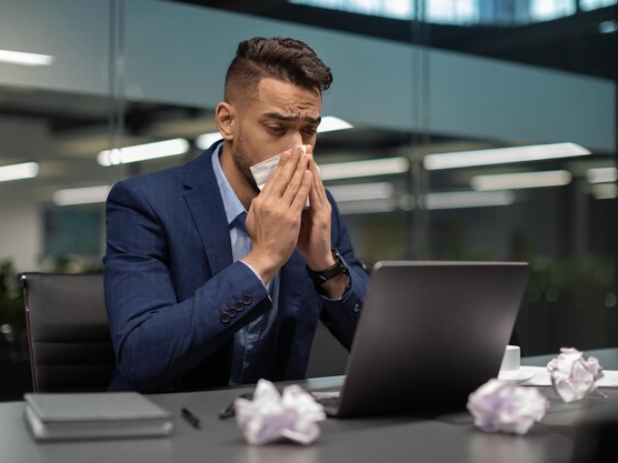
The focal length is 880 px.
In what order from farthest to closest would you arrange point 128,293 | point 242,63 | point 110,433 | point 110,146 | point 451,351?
point 110,146
point 242,63
point 128,293
point 451,351
point 110,433

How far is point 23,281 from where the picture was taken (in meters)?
1.98

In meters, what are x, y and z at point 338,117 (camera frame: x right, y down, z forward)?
(0.15, -0.58, 4.45)

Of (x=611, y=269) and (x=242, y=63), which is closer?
(x=242, y=63)

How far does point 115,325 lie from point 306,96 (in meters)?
0.68

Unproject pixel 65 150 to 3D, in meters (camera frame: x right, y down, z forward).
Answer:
(-1.02, -0.34, 3.69)

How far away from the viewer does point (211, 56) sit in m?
4.03

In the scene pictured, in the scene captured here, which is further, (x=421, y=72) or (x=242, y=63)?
(x=421, y=72)

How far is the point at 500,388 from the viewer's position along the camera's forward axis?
1218mm

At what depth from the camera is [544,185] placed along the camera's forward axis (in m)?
5.16

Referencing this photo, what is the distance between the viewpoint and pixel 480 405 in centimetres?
122

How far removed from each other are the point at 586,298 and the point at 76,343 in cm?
410

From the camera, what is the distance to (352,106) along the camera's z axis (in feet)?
14.8

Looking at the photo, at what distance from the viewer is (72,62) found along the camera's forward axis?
3.66m

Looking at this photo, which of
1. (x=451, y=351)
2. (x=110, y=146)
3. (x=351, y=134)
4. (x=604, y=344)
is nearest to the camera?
(x=451, y=351)

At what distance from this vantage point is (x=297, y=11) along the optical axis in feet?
14.1

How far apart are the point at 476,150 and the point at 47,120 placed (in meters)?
2.34

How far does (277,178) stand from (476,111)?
10.6 feet

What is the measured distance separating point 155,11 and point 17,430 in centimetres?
293

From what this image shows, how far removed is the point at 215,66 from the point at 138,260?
234cm

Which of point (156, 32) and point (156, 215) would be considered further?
point (156, 32)

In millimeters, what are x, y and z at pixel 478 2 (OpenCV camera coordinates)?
(930, -1256, 4853)

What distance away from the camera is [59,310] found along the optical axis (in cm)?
202
